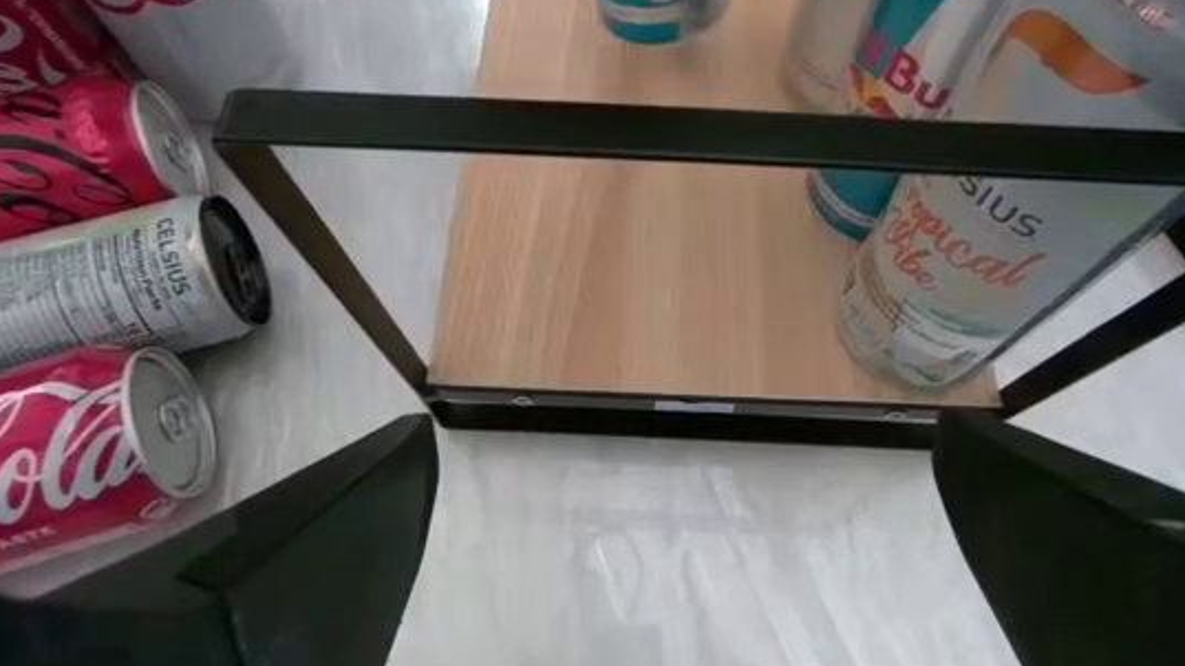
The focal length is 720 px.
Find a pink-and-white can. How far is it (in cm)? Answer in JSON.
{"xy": [69, 444], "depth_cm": 21.7}
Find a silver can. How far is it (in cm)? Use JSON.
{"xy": [144, 276], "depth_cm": 25.3}
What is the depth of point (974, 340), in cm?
19.9
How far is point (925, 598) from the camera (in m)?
0.260
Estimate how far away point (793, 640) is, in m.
0.254
